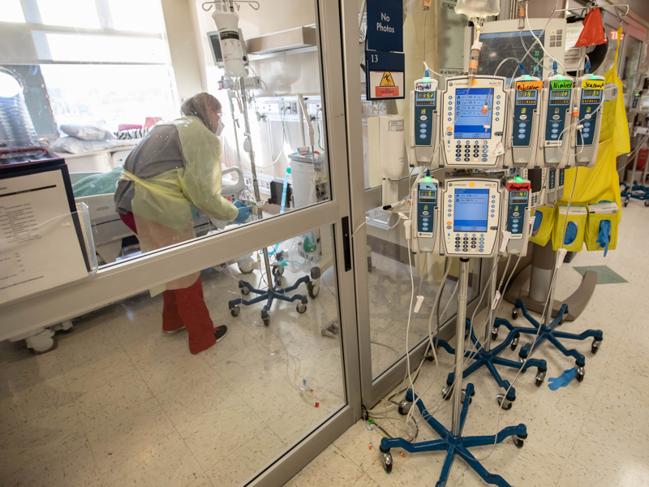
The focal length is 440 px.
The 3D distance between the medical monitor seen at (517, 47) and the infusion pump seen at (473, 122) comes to 65 centimetres.
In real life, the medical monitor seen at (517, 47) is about 35 centimetres long.
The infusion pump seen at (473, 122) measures 16 centimetres across.
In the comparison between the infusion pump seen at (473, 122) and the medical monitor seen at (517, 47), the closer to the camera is the infusion pump.
